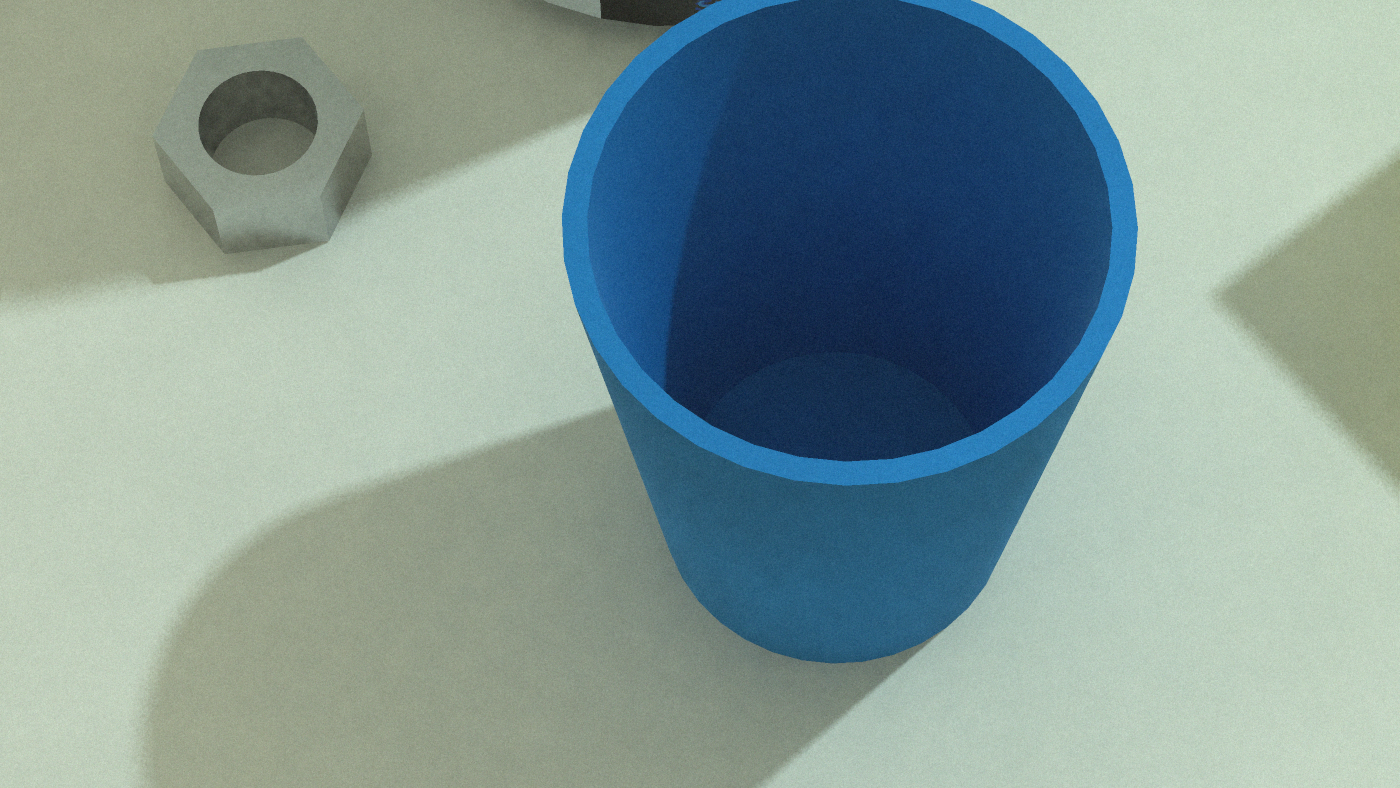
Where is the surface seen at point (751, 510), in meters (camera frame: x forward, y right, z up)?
(0.465, 0.006, -0.014)

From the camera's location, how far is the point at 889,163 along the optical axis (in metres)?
0.503

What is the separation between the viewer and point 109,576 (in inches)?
20.97

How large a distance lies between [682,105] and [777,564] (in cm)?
5.8

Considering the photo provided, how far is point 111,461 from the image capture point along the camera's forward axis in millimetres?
540

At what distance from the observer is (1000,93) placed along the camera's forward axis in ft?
1.574

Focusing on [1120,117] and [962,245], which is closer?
[962,245]

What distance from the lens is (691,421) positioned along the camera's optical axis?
0.451 m

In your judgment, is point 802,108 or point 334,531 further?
point 334,531

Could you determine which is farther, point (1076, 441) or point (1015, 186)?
point (1076, 441)

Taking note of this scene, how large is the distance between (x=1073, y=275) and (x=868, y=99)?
0.035 metres

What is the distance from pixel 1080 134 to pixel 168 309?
0.479 ft

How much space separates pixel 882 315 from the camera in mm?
532

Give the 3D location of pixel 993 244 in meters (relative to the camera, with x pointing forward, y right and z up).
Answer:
(0.503, 0.038, 0.019)

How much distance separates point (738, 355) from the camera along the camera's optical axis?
0.534 metres

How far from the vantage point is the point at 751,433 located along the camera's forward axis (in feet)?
1.759
